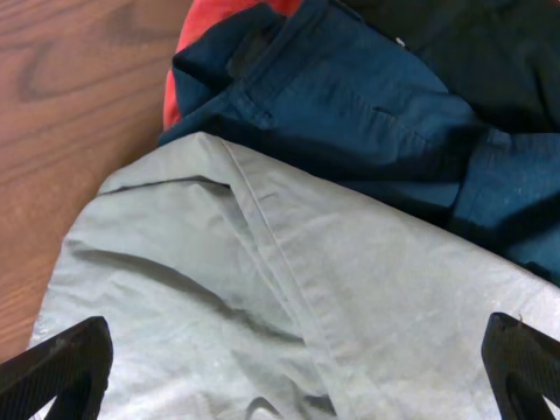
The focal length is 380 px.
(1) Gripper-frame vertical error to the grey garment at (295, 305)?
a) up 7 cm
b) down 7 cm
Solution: b)
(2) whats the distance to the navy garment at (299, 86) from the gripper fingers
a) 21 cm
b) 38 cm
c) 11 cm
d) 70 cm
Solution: a)
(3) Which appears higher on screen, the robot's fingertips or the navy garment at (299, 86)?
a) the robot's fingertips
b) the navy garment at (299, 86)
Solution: b)
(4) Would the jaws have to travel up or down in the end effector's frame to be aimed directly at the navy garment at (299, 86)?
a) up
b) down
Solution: a)
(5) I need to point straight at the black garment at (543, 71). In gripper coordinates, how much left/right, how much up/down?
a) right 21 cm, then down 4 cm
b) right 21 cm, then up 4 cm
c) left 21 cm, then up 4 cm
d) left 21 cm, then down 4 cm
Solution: b)
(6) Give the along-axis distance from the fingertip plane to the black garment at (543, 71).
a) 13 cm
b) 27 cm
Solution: b)
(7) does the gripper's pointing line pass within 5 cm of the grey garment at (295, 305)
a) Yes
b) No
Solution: b)
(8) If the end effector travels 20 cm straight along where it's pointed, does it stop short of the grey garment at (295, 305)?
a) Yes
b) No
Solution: b)
